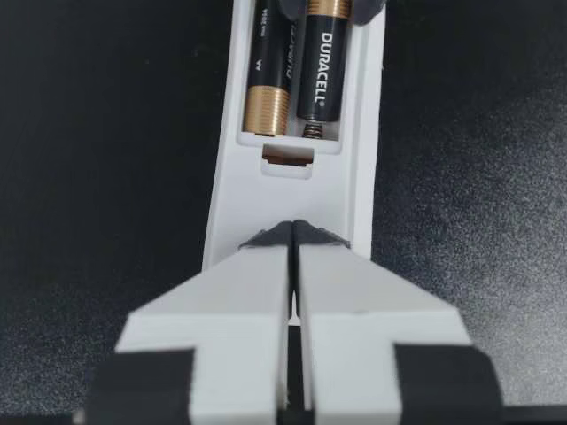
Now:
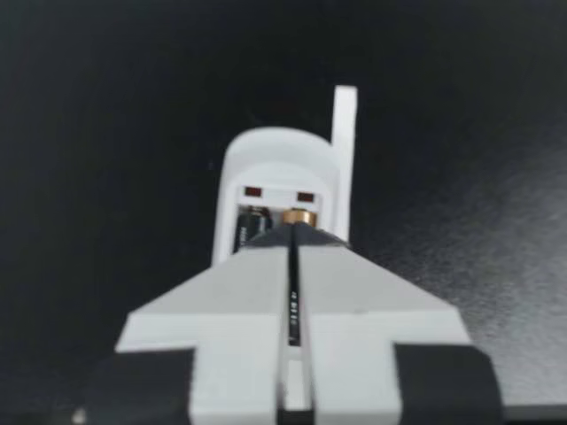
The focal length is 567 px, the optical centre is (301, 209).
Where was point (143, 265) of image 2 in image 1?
[148, 67]
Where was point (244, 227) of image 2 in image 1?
[264, 10]
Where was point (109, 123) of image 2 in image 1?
out of view
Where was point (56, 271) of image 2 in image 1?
[49, 74]
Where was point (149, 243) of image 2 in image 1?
[155, 43]
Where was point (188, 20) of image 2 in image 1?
out of view
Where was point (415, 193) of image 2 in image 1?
out of view
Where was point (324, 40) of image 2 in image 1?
out of view
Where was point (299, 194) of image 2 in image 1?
out of view
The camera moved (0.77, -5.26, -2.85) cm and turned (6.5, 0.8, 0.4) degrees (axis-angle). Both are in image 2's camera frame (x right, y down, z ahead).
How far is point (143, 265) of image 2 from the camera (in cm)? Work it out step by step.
Match in image 1: (148, 67)
Lens distortion: small
Without the rotation = (148, 67) rotated by (-6.5, -0.8, -0.4) degrees = (142, 134)
Disparity in y = 134 - 265 = -131 px
Pixels from centre = 134 - 209 = -75 px
Depth = (focal length * move down - pixels from centre * move ahead) / disparity = (567 * (-5.26) - (-75) * (-2.85)) / (-131) = (-2982.42 - 213.75) / (-131) = -3196.17 / (-131) = 24.4 cm
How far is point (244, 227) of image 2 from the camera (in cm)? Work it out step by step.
Match in image 1: (264, 10)
Lens distortion: small
Without the rotation = (264, 10) rotated by (-6.5, -0.8, -0.4) degrees = (256, 80)
Disparity in y = 80 - 227 = -147 px
Pixels from centre = 80 - 209 = -129 px
Depth = (focal length * move down - pixels from centre * move ahead) / disparity = (567 * (-5.26) - (-129) * (-2.85)) / (-147) = (-2982.42 - 367.65) / (-147) = -3350.07 / (-147) = 22.8 cm
